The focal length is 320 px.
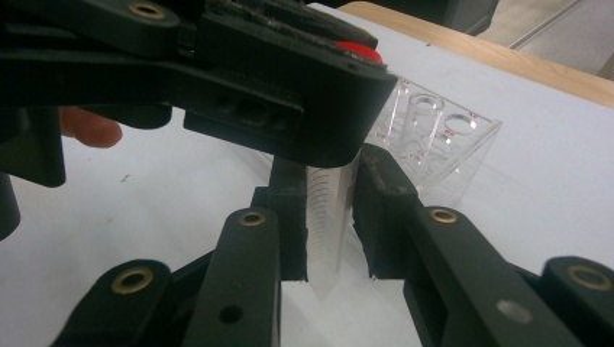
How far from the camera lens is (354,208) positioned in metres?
0.097

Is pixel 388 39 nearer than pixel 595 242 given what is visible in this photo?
No

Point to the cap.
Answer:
(358, 49)

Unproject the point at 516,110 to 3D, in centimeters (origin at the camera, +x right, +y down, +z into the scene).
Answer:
(20.0, -6.0, 29.8)

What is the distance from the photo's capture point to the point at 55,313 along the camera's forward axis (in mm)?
183

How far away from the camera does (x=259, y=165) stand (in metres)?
0.260

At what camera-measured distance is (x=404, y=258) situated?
0.262 ft

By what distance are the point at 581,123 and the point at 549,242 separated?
148 millimetres

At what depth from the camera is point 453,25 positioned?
1.441 meters

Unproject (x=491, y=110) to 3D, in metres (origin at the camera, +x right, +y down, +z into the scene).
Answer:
(0.177, -0.060, 0.299)

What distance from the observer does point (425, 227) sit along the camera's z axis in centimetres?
6.8

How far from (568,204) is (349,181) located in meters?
0.224

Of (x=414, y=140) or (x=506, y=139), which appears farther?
(x=506, y=139)

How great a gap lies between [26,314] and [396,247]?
0.730 ft

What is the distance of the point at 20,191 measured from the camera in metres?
0.247

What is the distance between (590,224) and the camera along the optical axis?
8.40 inches

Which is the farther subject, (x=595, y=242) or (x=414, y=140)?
(x=595, y=242)

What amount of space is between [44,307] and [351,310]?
18.2cm
